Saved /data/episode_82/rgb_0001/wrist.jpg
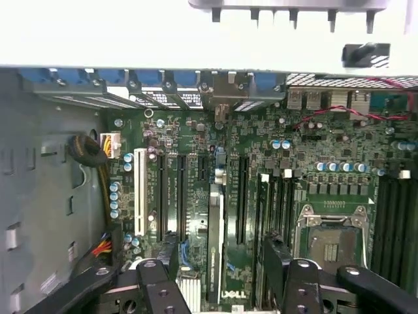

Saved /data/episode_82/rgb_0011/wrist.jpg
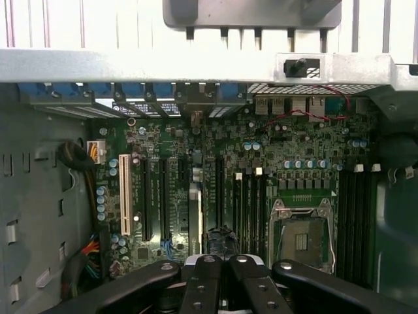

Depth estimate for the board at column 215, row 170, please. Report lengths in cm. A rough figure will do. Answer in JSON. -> {"answer_cm": 29}
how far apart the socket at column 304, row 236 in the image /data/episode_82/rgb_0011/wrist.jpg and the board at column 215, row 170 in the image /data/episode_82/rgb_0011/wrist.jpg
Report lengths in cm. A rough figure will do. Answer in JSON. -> {"answer_cm": 13}
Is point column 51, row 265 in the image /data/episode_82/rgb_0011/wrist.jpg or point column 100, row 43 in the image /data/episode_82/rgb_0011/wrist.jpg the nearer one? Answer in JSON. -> {"answer": "point column 51, row 265 in the image /data/episode_82/rgb_0011/wrist.jpg"}
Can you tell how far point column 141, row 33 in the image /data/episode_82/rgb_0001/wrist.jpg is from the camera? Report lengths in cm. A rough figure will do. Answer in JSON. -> {"answer_cm": 10}
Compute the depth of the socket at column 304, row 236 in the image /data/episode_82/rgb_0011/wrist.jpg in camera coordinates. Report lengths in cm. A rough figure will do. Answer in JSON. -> {"answer_cm": 30}
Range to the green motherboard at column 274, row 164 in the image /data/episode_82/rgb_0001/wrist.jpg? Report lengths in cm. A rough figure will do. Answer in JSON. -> {"answer_cm": 26}
